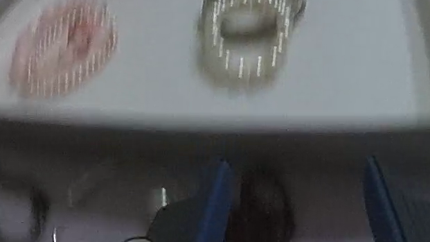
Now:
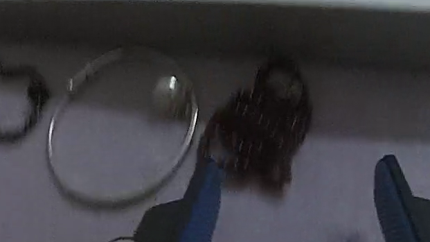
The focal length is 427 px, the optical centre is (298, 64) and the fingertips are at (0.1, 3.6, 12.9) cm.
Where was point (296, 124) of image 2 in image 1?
[281, 233]
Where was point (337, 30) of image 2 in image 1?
[315, 141]
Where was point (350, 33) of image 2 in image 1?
[325, 149]
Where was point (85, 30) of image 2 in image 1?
[78, 145]
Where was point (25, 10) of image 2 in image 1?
[19, 126]
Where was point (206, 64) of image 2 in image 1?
[194, 176]
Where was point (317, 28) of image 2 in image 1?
[295, 141]
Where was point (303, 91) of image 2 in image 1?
[285, 202]
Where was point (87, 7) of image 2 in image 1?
[78, 128]
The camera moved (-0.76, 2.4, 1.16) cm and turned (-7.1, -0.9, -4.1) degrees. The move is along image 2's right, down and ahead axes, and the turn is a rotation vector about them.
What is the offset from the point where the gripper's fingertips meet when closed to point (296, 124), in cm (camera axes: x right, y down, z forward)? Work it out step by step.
Match in image 1: (281, 233)
Lens distortion: too large to triangulate
Estimated depth ≈ 15.4 cm
Right of the camera = (x − centre x) × depth ÷ focal length = (296 − 298) × 15.4 ÷ 427 = -0.1 cm
Down from the camera = (y − centre y) × depth ÷ focal length = (124 − 64) × 15.4 ÷ 427 = 2.2 cm
Offset = (right, down, depth) − fingertips = (-0.1, 2.2, 15.4) − (0.1, 3.6, 12.9) = (-0.2, -1.4, 2.5) cm
Is that point where the fingertips would close? no
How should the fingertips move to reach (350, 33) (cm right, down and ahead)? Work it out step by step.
Match in image 1: (325, 149)
Lens distortion: small
Corrected for the turn = (325, 149) rotated by (7.1, 0.9, 4.1) degrees = (327, 97)
Parallax in y = 97 − 33 = 64 px
Pixels from centre = 97 − 64 = 33 px
Depth = (focal length × move down − pixels from centre × move ahead) ÷ parallax = (427 × 2.4 − 33 × 1.16) ÷ 64 = (1024.8 − 38.28) ÷ 64 = 986.52 ÷ 64 = 15.4 cm
Right of the camera = (x − centre x) × depth ÷ focal length = (350 − 298) × 15.4 ÷ 427 = 1.9 cm
Down from the camera = (y − centre y) × depth ÷ focal length = (33 − 64) × 15.4 ÷ 427 = -1.1 cm
Offset = (right, down, depth) − fingertips = (1.9, -1.1, 15.4) − (0.1, 3.6, 12.9) = (1.8, -4.7, 2.5) cm
Is that point where the fingertips would close? no
